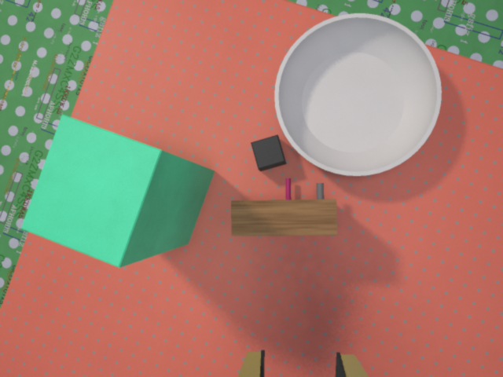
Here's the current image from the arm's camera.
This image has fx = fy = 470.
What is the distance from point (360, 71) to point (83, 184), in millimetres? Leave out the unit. 281
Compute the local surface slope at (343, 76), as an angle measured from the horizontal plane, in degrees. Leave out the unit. 0
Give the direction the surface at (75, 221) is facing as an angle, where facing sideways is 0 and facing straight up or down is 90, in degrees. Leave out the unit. 90
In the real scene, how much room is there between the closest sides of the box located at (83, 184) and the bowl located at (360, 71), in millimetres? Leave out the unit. 76
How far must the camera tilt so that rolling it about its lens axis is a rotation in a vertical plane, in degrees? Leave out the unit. 83
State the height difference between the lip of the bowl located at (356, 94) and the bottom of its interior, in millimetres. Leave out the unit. 32
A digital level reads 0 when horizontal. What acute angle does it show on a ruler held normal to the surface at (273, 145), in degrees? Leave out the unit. 90
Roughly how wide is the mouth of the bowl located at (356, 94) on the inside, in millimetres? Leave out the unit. 138
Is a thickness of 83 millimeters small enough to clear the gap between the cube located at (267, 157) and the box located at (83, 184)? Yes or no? no
